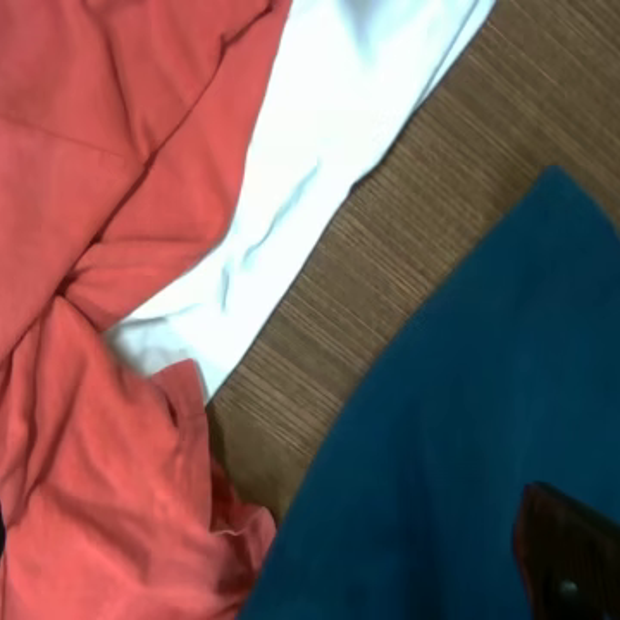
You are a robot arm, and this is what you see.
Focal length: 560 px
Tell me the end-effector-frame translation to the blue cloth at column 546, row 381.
0.136 m to the right, then 0.074 m down, then 0.152 m forward.
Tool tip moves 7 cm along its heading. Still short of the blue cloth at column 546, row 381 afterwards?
Yes.
